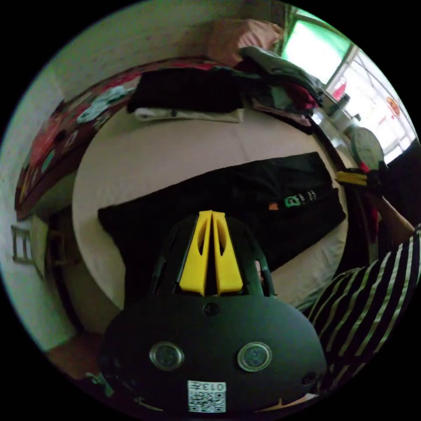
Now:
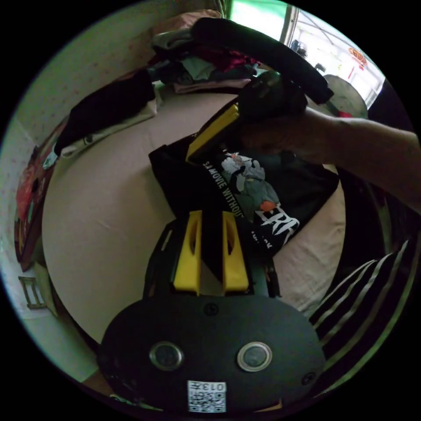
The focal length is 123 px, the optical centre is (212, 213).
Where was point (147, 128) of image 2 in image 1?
[235, 131]
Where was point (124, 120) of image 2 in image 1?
[213, 113]
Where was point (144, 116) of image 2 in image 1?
[231, 118]
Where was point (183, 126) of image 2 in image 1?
[264, 144]
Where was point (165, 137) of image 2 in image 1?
[253, 148]
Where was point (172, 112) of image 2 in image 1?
[253, 126]
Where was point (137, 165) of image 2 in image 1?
[233, 162]
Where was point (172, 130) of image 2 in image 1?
[257, 144]
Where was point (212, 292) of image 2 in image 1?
[278, 265]
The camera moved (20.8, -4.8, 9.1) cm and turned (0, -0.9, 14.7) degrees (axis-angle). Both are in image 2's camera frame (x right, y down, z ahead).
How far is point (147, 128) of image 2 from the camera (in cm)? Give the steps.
In image 1: (235, 131)
Lens distortion: too large to triangulate
Depth ≈ 29.2 cm
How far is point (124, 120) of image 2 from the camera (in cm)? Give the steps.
In image 1: (213, 113)
Lens distortion: too large to triangulate
Depth ≈ 27.6 cm
